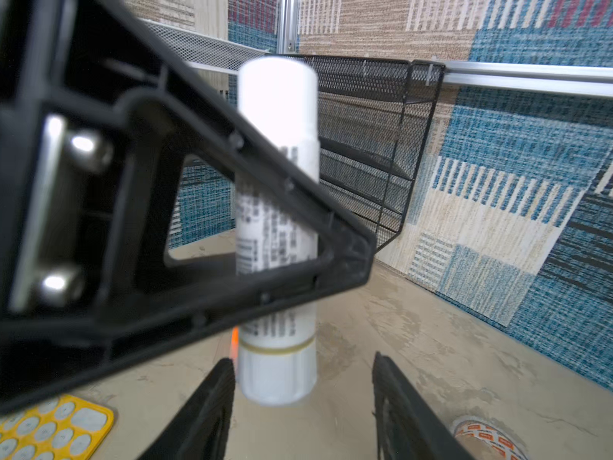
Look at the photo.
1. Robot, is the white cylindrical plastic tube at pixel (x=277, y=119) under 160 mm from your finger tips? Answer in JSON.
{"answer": true}
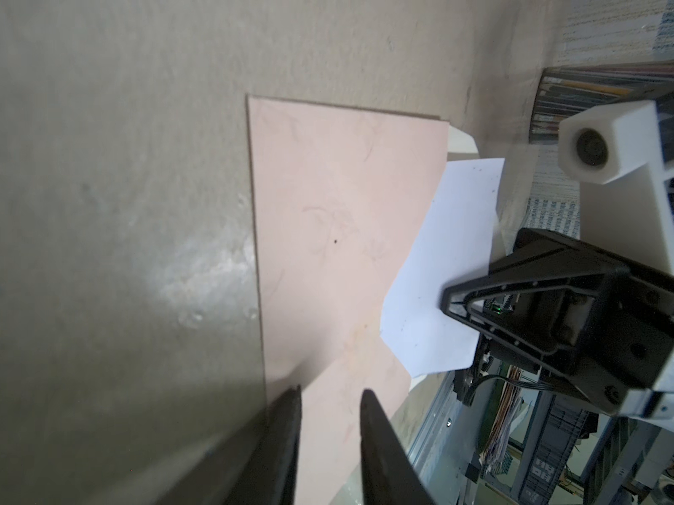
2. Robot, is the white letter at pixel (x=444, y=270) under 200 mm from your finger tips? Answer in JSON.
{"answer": true}
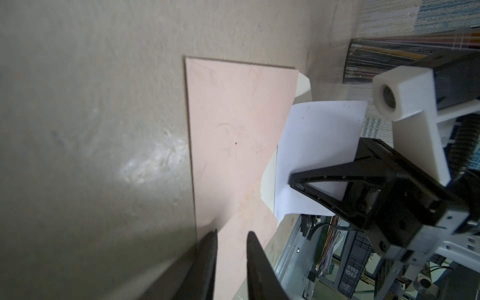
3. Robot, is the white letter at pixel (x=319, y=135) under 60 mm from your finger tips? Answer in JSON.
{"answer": false}
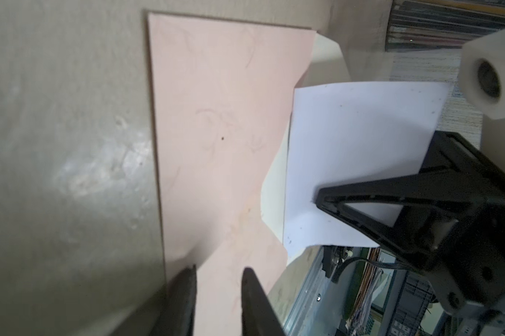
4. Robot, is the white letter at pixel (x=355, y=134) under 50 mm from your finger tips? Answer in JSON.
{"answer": false}
